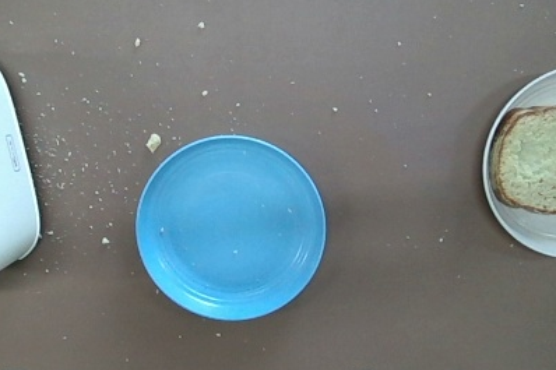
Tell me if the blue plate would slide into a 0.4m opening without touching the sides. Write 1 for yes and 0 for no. 1
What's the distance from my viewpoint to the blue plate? ~0.581m
